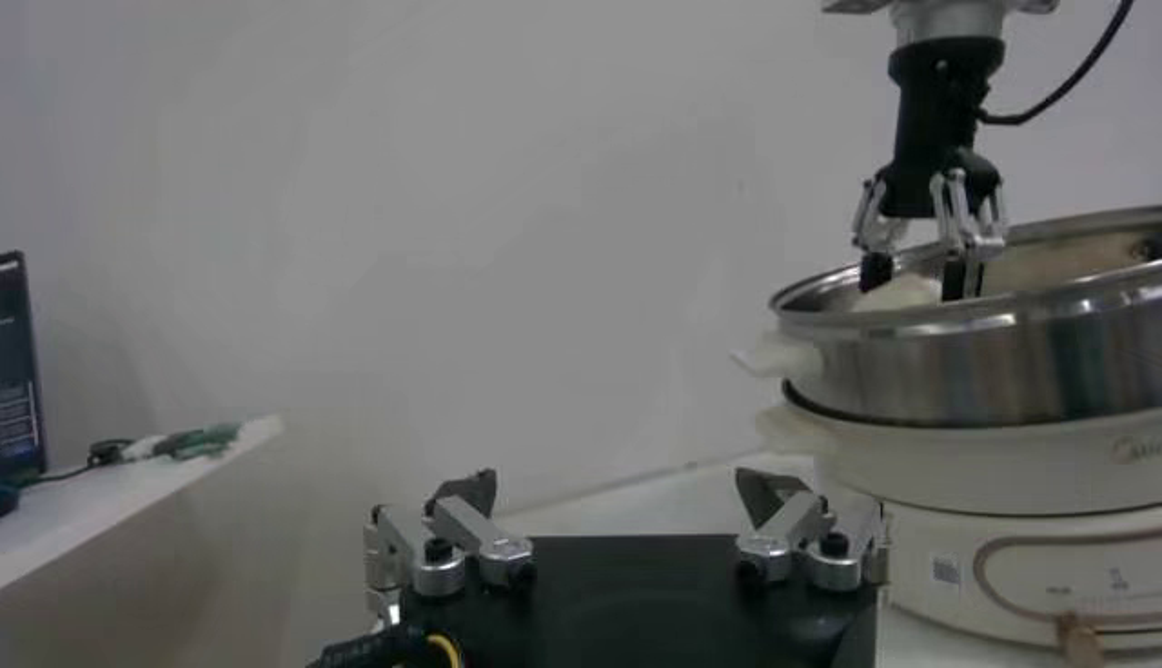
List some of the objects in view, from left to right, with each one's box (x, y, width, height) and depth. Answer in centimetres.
- black monitor: [0, 252, 47, 231]; 63.3 cm
- white electric cooker: [739, 209, 423, 448]; 32.3 cm
- stainless steel steamer pot: [772, 207, 390, 220]; 29.8 cm

